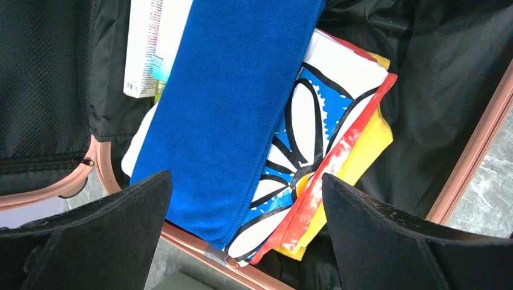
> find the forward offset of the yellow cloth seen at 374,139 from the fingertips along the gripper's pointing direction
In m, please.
0.105 m
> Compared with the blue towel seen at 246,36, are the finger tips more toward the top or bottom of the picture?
bottom
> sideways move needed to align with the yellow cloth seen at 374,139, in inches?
5.3 in to the right
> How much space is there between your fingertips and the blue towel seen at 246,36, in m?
0.175 m
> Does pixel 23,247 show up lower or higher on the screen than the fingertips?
lower
